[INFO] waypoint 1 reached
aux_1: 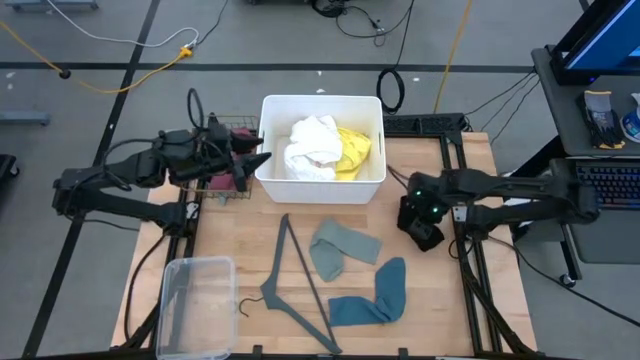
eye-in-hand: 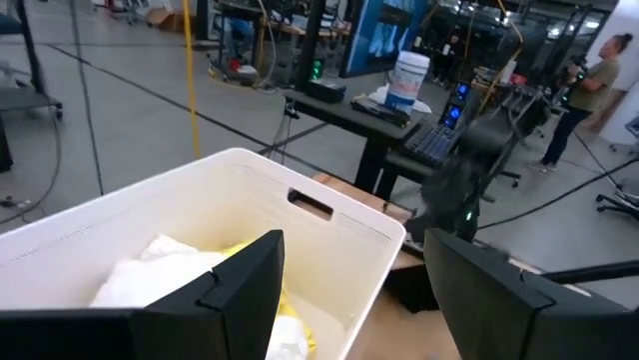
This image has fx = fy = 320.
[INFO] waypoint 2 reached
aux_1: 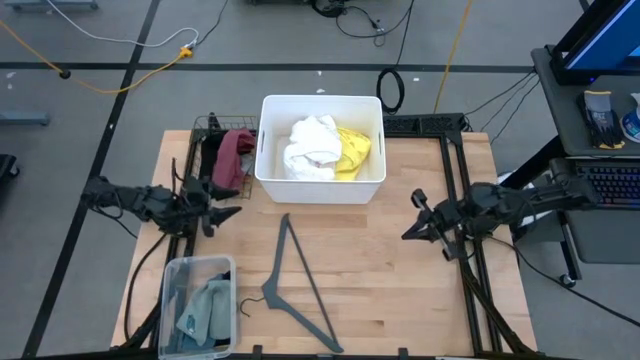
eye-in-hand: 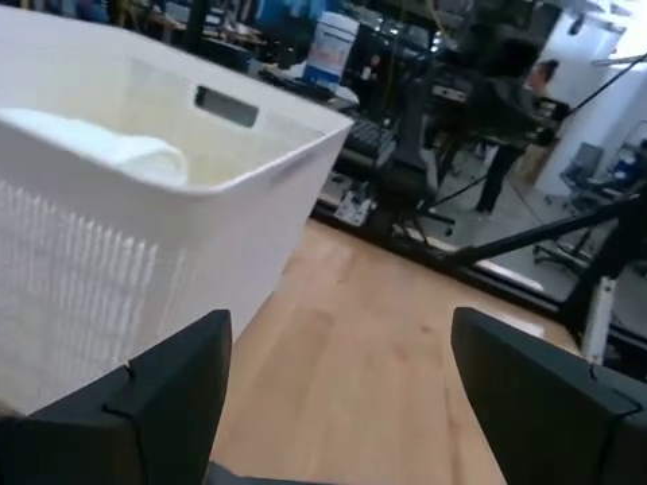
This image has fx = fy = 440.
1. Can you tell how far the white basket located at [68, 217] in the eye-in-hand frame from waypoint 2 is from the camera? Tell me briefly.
15.9 cm.
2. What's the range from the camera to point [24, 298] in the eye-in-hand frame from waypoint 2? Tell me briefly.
18.3 cm.
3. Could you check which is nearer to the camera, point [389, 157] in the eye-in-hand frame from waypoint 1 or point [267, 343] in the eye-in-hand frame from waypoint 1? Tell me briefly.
It looks like point [267, 343] in the eye-in-hand frame from waypoint 1 is nearer.
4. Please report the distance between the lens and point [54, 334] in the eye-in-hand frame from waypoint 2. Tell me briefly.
18.8 cm, roughly.
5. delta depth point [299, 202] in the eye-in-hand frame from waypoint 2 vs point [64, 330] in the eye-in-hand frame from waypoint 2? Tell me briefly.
17.6 cm, approximately.
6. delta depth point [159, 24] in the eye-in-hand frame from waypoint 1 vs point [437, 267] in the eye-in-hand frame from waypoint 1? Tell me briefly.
557.4 cm more distance.
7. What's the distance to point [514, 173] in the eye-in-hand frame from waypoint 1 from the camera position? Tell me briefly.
384.9 cm, roughly.
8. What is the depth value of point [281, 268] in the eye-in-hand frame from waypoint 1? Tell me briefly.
10.0 cm, roughly.
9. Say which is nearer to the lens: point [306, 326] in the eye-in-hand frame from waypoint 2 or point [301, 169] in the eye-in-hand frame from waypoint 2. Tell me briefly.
I'd say point [301, 169] in the eye-in-hand frame from waypoint 2.
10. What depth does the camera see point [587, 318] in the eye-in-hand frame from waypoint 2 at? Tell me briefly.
It's about 74.1 cm away.
